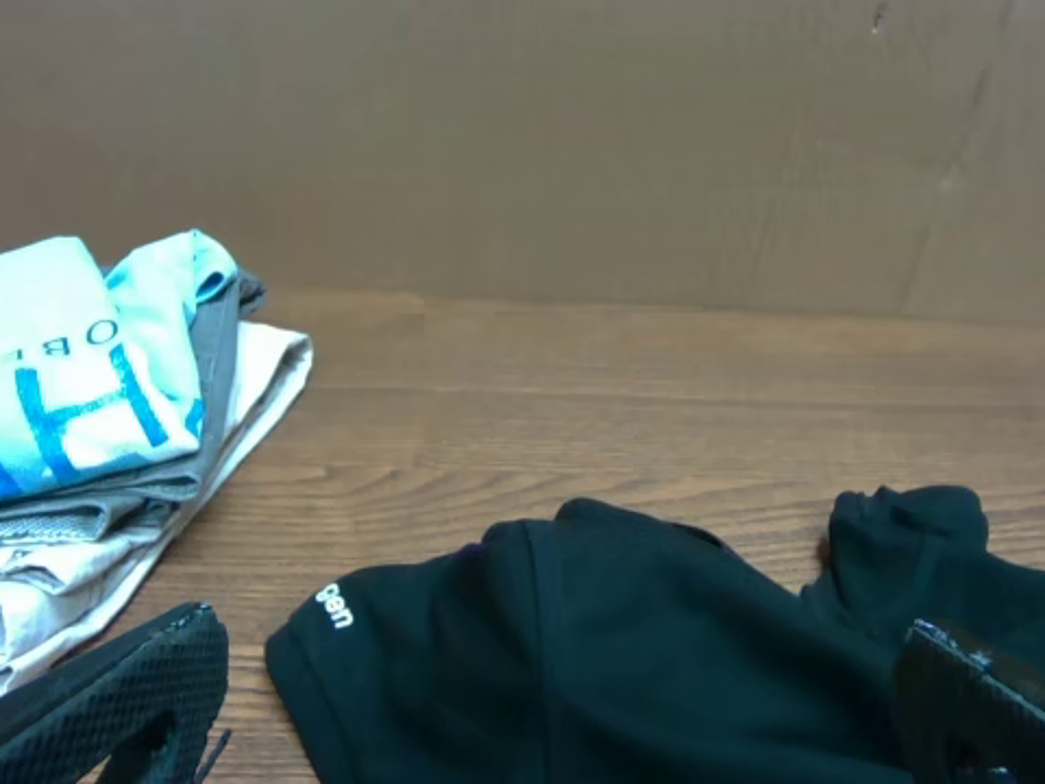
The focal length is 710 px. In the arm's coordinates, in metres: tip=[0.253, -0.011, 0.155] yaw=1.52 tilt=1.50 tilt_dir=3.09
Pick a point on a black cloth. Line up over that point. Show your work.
Black cloth: at (586, 652)
Spot straight below the gripper: below the picture
Gap right in the picture ≈ 0.016 m
Gap up in the picture ≈ 0.080 m
Picture right, in the arm's axes = (cos(yaw), sin(yaw)) = (cos(1.52), sin(1.52)) = (0.051, 0.999)
Picture up, in the arm's axes = (-sin(yaw), cos(yaw)) = (-0.999, 0.051)
Move = gap right × picture right + gap up × picture up = 0.016 × (0.051, 0.999) + 0.080 × (-0.999, 0.051) = (-0.079, 0.020) m
New position = tip + move = (0.253, -0.011) + (-0.079, 0.020) = (0.174, 0.009) m
Distance to move = √((-0.079)² + 0.020²) = 0.081 m
Lined up to begin with (within 0.02 m)? 0.081 ≥ 0.02, so no
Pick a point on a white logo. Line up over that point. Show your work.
White logo: at (329, 595)
Spot straight below the gripper: below the picture
Gap right in the picture ≈ -0.081 m
Gap up in the picture ≈ 0.135 m
Picture right, in the arm's axes = (cos(yaw), sin(yaw)) = (cos(1.52), sin(1.52)) = (0.051, 0.999)
Picture up, in the arm's axes = (-sin(yaw), cos(yaw)) = (-0.999, 0.051)
Move = gap right × picture right + gap up × picture up = -0.081 × (0.051, 0.999) + 0.135 × (-0.999, 0.051) = (-0.139, -0.074) m
New position = tip + move = (0.253, -0.011) + (-0.139, -0.074) = (0.114, -0.085) m
Distance to move = √((-0.139)² + (-0.074)²) = 0.157 m
Lined up to begin with (within 0.02 m)? 0.157 ≥ 0.02, so no
